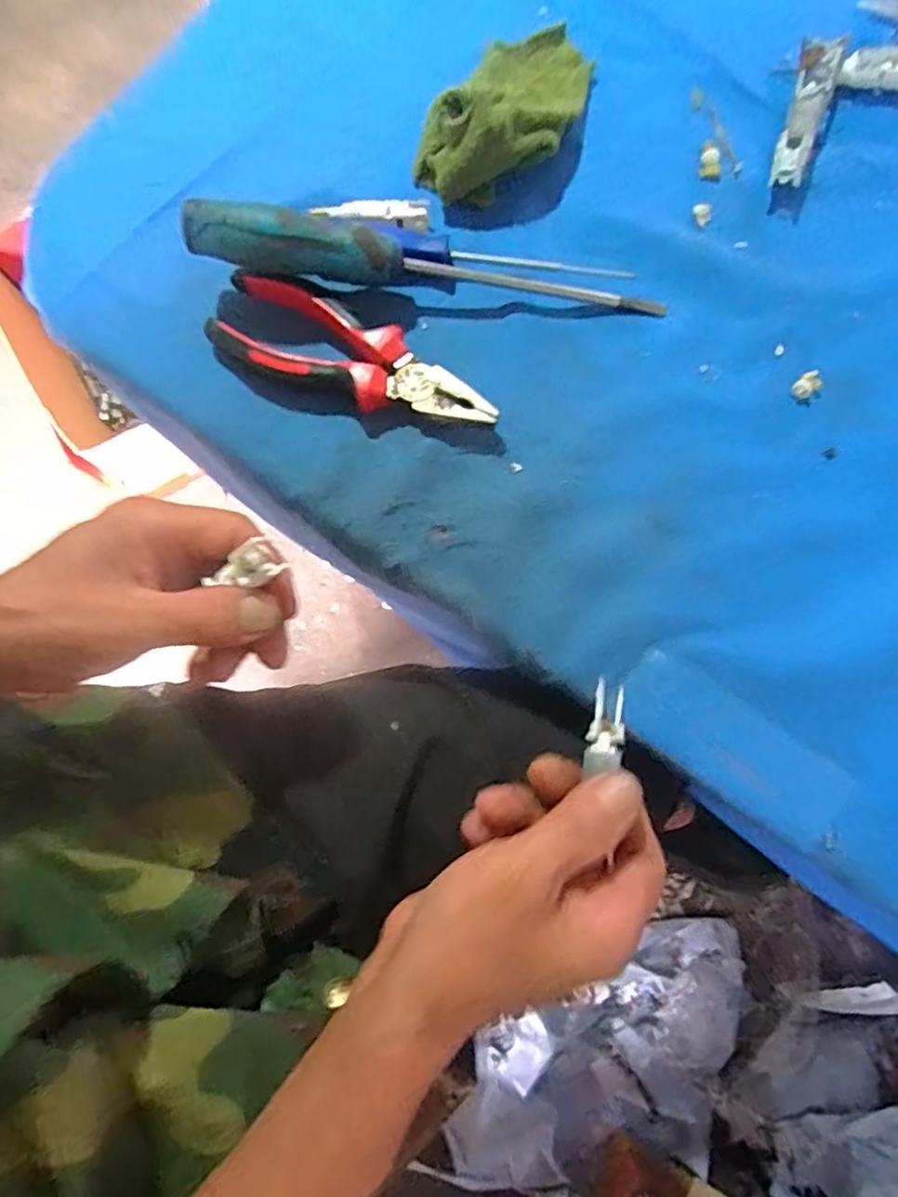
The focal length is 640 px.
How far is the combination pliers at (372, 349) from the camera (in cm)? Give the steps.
Edges: (215, 317), (481, 424)
True span parallel to the image plane ~ 15.1 cm
Span in pixels = sqrt((481 - 215)**2 + (424 - 317)**2) = 287 px
Depth = focal length * true span / span in pixels = 640 * 15.1 / 287 = 33.7 cm
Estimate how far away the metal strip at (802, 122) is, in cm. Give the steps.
Edges: (826, 40), (786, 188)
True span parallel to the image plane ~ 8.8 cm
Span in pixels = sqrt((826 - 786)**2 + (188 - 40)**2) = 153 px
Depth = focal length * true span / span in pixels = 640 * 8.8 / 153 = 36.8 cm
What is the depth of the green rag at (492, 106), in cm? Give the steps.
Edges: (416, 187), (569, 38)
True span parallel to the image plane ~ 12.0 cm
Span in pixels = sqrt((569 - 416)**2 + (187 - 38)**2) = 214 px
Depth = focal length * true span / span in pixels = 640 * 12.0 / 214 = 35.9 cm
